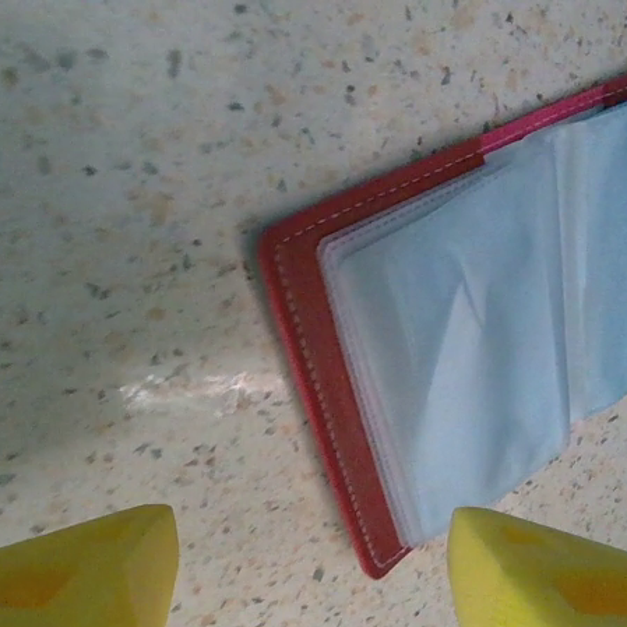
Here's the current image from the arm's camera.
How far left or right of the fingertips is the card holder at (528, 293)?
5.5cm right, more or less.

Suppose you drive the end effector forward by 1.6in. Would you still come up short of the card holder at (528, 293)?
yes

